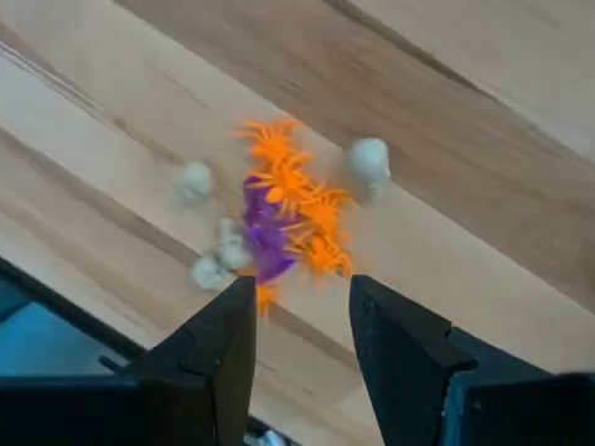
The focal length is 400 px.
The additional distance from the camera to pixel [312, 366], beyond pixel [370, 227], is 5.0 cm.
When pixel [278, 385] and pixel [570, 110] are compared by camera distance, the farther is pixel [278, 385].
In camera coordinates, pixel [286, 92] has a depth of 15.5 cm.
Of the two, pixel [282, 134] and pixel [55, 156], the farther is pixel [55, 156].
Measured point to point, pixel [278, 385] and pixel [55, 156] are 17.8 cm apart.
